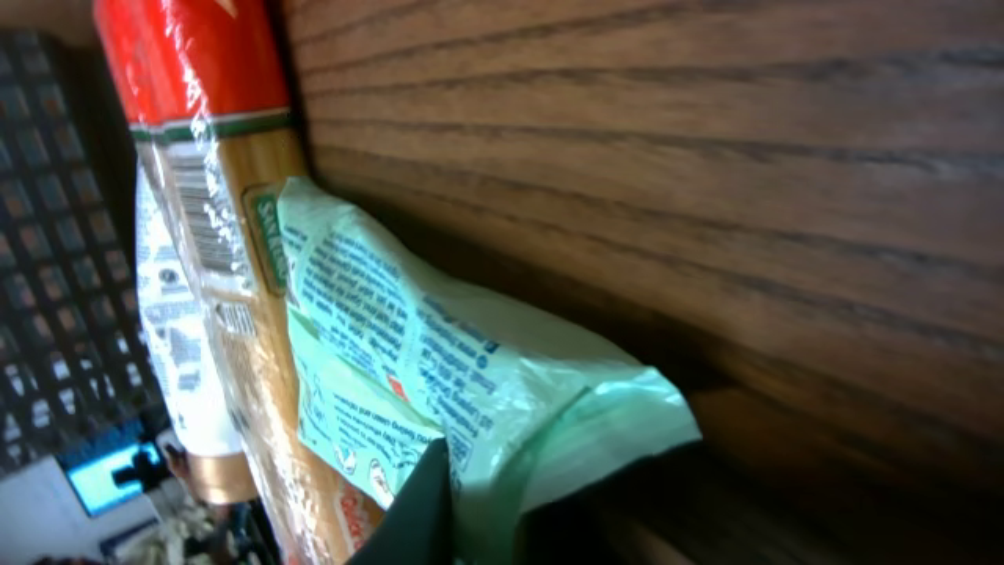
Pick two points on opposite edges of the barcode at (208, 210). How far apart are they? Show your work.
Real size ≈ 3.4 cm
Edges: (192, 156), (227, 273)
Size in pixels = √((227 - 192)² + (273 - 156)²) = 122 px
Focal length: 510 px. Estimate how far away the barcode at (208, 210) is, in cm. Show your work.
Distance = focal length · real size / size in pixels = 510 · 3.4 / 122 = 14.2 cm
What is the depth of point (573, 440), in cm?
6.8
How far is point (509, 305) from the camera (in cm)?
8.5
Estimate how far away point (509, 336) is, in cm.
7.7
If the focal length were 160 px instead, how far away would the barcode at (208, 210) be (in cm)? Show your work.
Distance = focal length · real size / size in pixels = 160 · 3.4 / 122 = 4.5 cm
